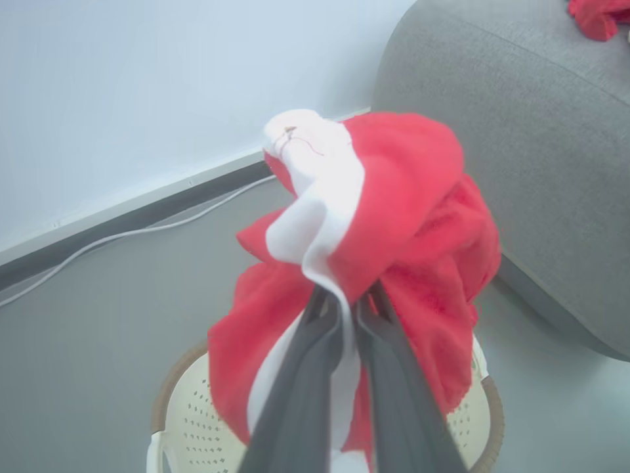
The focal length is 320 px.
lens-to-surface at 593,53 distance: 27 cm.
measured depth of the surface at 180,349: 46 cm.
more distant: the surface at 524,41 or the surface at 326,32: The surface at 326,32.
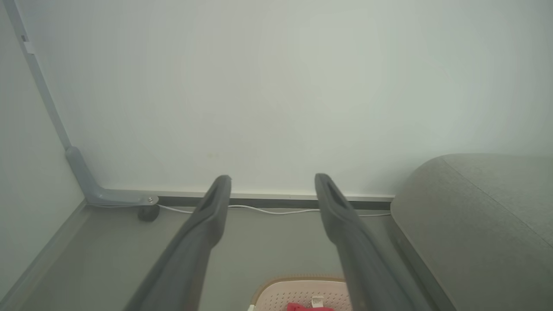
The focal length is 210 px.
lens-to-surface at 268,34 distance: 45 cm.
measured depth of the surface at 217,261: 56 cm.
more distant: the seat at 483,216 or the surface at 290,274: The surface at 290,274.
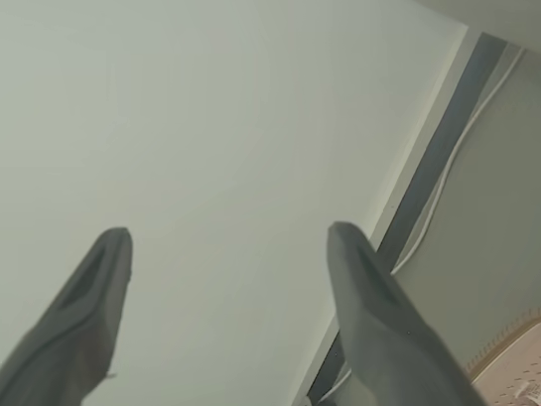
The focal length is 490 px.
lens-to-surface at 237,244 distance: 75 cm.
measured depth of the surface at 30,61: 51 cm.
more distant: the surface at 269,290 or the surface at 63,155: The surface at 269,290.
